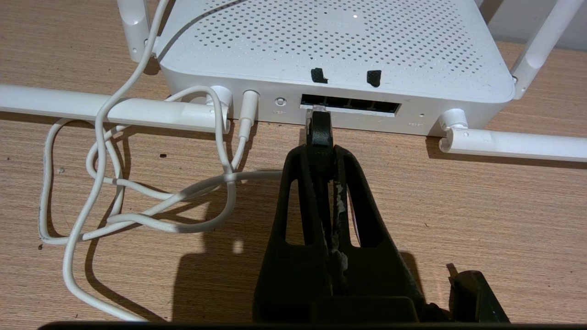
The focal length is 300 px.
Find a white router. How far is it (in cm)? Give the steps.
Position in the image: (392, 62)
Endpoints: (166, 80), (531, 80)
Size in pixels = 531 − 166 = 365 px
Physical size ≈ 21.7 cm
Depth = focal length × physical size ÷ size in pixels = 300 × 21.7 ÷ 365 = 17.8 cm
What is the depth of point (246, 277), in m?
0.134
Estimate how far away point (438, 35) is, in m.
0.181
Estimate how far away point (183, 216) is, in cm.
14.7
